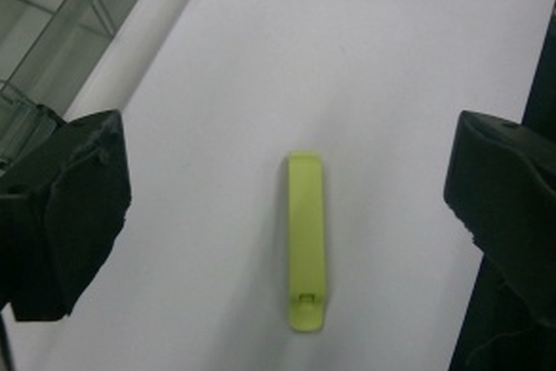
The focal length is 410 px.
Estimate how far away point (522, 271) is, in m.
0.074
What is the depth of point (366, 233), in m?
0.166
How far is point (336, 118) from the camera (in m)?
0.179
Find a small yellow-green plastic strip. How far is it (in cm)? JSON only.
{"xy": [307, 240], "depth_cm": 15.4}
